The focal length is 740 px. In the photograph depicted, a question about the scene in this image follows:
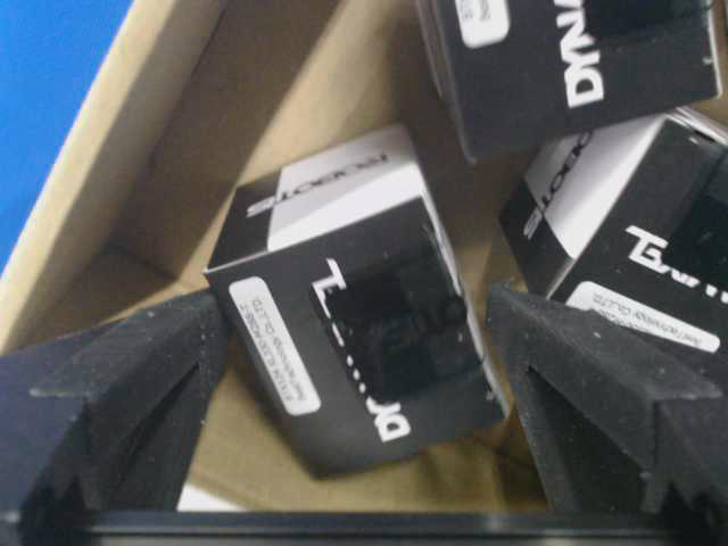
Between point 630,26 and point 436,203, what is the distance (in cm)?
8.1

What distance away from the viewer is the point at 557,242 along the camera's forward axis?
158mm

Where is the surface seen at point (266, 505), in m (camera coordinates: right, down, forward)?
(-0.021, 0.049, 0.164)

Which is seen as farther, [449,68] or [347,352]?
[347,352]

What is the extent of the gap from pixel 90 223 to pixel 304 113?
6.2 centimetres

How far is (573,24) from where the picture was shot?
0.127 metres

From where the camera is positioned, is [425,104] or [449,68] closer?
[449,68]

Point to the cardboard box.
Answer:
[138,171]

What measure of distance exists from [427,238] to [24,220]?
119 millimetres

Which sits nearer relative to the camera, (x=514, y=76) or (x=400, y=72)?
(x=514, y=76)

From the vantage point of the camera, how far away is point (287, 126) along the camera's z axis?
19.1cm

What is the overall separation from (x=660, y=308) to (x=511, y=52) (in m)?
0.065

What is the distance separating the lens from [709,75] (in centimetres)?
13.1

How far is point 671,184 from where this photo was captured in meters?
0.145

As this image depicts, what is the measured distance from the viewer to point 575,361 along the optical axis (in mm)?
112

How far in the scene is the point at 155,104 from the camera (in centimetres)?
15.4

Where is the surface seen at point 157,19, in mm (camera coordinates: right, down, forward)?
(-32, -41, 115)

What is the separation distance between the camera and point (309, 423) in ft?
0.559
